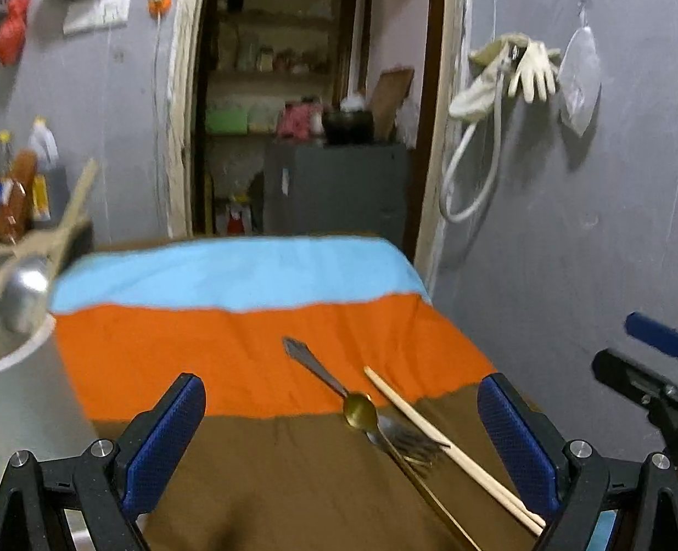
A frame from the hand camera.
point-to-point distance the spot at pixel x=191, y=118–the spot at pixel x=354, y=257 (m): 0.594
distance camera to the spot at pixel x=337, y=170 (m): 1.175
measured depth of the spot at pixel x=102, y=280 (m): 0.338
